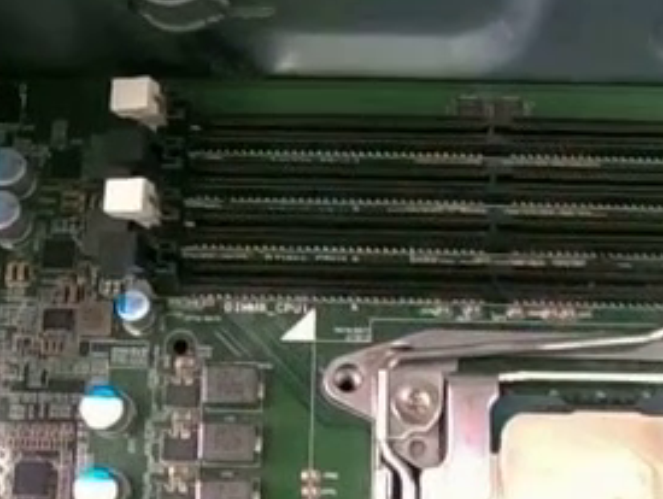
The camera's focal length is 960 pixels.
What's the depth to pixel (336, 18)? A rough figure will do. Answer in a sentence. Relative to the camera, pixel (336, 18) sits at a depth of 19 centimetres.
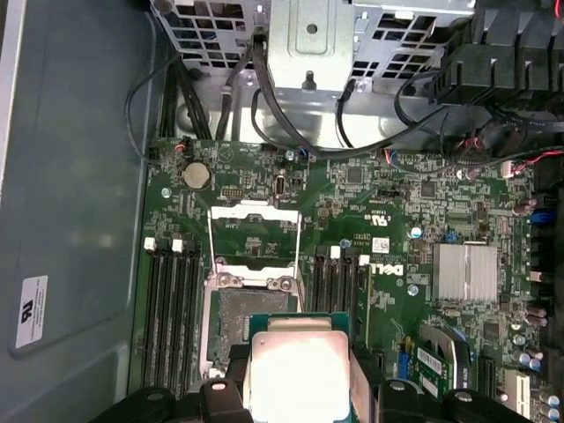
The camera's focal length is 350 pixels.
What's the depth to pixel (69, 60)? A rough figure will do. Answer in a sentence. Relative to the camera, pixel (69, 60) sits at a depth of 17 centimetres.
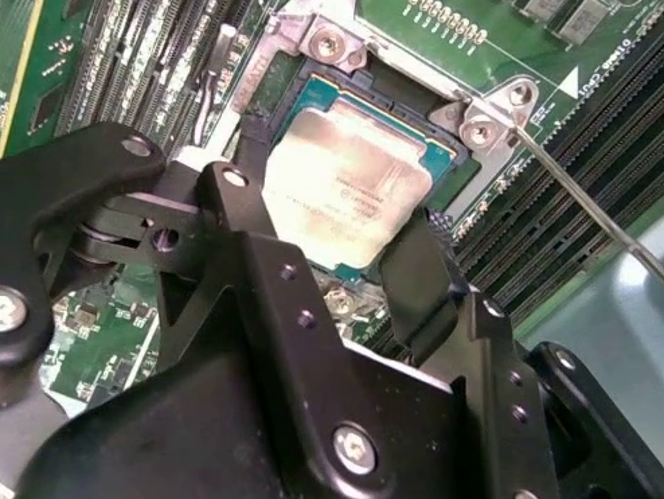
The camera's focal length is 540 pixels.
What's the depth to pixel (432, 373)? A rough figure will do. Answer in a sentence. Relative to the camera, pixel (432, 373) sits at a depth of 11 centimetres.
